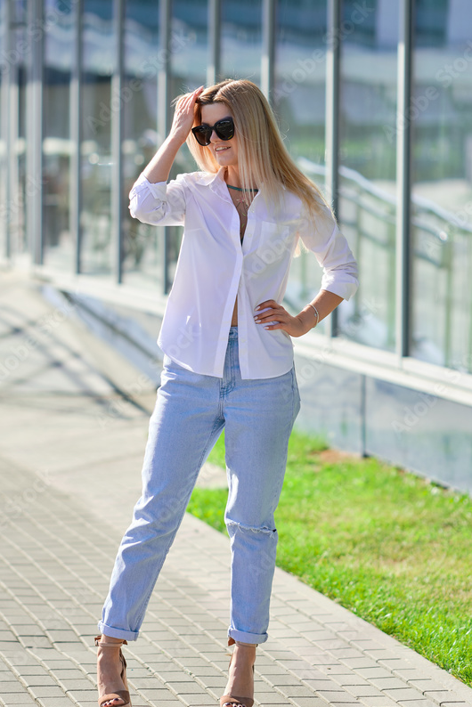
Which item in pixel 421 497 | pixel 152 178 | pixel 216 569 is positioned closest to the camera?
pixel 152 178

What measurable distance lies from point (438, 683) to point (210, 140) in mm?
2168

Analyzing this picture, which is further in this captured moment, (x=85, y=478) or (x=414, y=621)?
(x=85, y=478)

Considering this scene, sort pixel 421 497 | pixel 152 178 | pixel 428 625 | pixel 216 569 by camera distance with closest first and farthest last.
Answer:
pixel 152 178 < pixel 428 625 < pixel 216 569 < pixel 421 497

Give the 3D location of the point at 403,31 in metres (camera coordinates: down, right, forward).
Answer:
(-2.02, 1.05, 13.74)

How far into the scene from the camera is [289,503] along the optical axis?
1207 cm

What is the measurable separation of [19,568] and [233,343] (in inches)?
138

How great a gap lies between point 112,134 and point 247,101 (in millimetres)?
15588

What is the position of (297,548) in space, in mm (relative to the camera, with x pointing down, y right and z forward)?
(929, 291, 10425)

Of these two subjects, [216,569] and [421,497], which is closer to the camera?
[216,569]

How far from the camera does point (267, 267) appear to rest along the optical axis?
21.9 ft

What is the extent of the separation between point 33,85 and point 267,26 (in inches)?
376

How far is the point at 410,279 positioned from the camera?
557 inches

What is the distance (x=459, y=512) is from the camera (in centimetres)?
1180

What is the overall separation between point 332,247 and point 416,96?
715cm

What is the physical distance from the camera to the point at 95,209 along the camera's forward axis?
2305 centimetres

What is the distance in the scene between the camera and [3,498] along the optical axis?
12337 millimetres

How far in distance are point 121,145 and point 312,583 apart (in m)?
12.6

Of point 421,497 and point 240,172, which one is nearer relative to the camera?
point 240,172

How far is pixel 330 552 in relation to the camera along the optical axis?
10.3 meters

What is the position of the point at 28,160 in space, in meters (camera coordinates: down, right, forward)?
(-2.33, -2.51, 26.48)

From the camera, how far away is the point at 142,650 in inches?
315

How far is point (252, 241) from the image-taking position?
6.61 m
